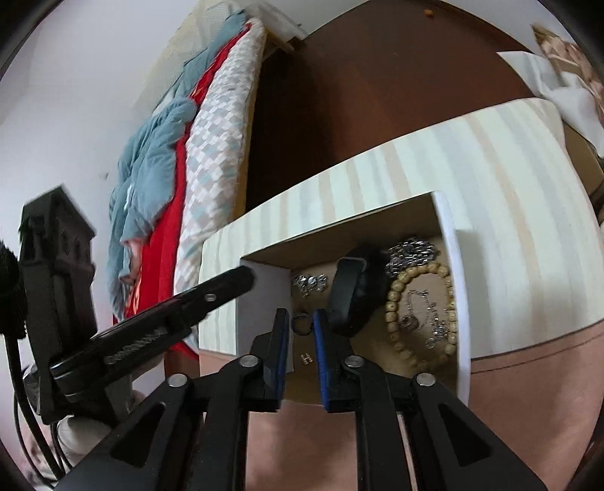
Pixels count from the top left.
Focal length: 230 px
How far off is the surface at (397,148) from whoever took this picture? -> 0.200 meters
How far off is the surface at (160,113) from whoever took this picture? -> 0.688 meters
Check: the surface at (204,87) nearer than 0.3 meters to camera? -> no
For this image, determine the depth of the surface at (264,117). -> 1.313 meters
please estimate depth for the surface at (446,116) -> 0.556 meters
